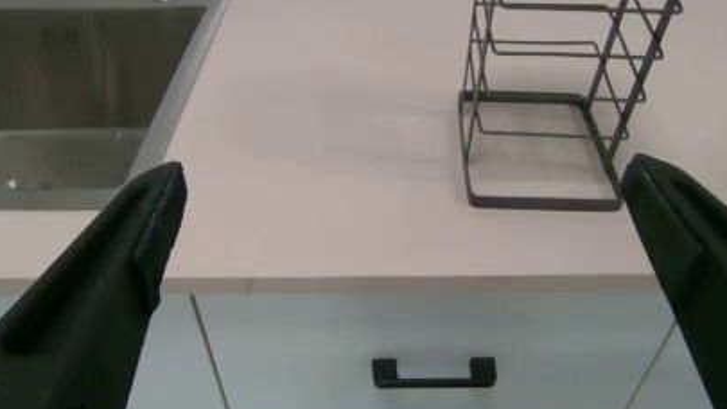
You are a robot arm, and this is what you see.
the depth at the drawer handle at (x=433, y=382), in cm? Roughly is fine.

Roughly 47 cm from the viewpoint.

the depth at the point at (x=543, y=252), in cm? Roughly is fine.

Roughly 41 cm from the viewpoint.

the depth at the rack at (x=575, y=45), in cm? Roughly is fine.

Roughly 64 cm from the viewpoint.

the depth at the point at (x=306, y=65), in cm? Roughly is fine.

Roughly 61 cm from the viewpoint.

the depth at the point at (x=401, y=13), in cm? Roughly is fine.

Roughly 71 cm from the viewpoint.

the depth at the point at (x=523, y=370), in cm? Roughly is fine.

Roughly 49 cm from the viewpoint.

